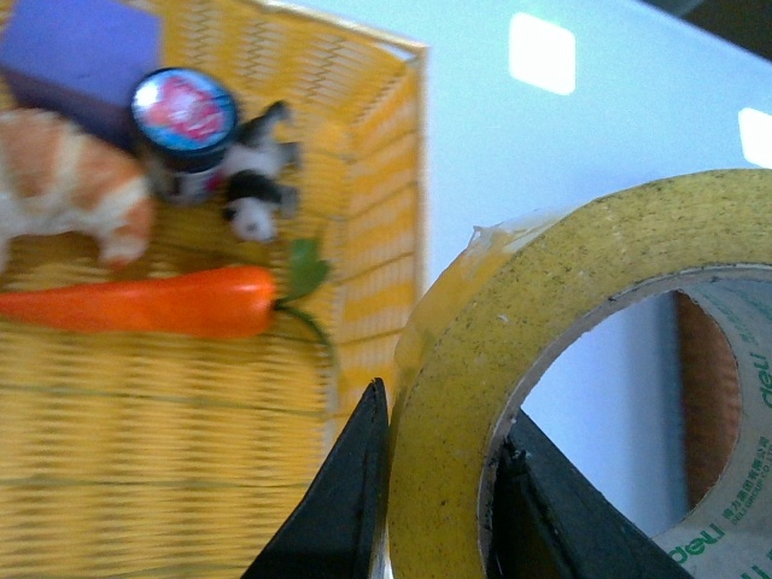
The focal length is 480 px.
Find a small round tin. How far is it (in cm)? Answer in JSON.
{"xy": [183, 111], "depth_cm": 22.0}
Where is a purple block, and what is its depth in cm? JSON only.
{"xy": [76, 57], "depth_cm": 22.3}
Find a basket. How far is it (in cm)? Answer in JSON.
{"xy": [159, 452], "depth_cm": 25.9}
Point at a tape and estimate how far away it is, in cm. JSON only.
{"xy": [528, 288], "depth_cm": 7.4}
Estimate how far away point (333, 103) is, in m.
0.328
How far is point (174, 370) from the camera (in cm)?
26.9
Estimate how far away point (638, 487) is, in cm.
38.0
